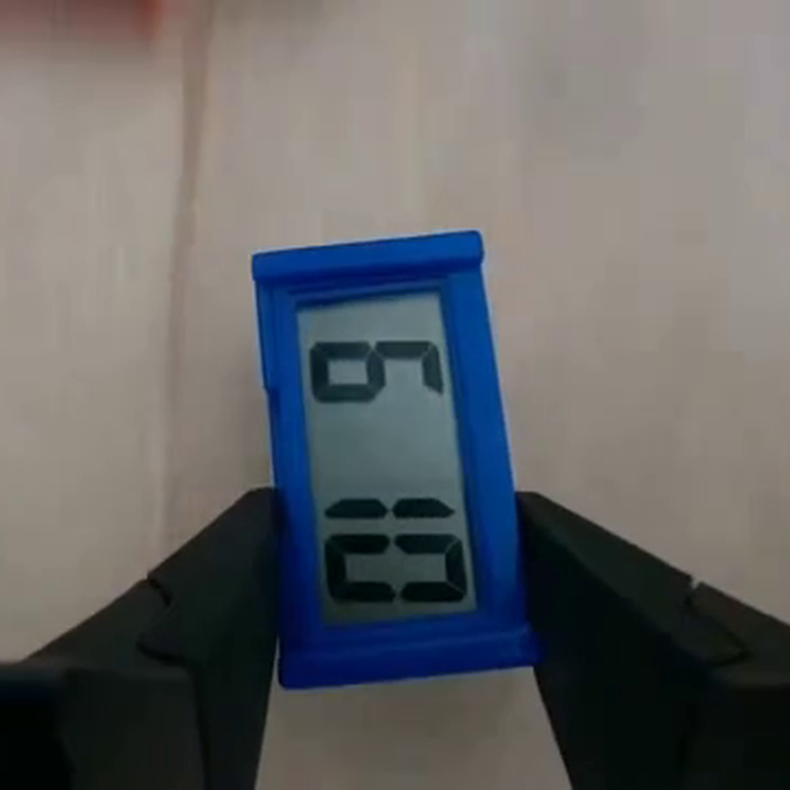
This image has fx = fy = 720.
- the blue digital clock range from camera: 9.8 cm
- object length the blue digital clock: 6.0 cm
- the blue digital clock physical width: 3.2 cm
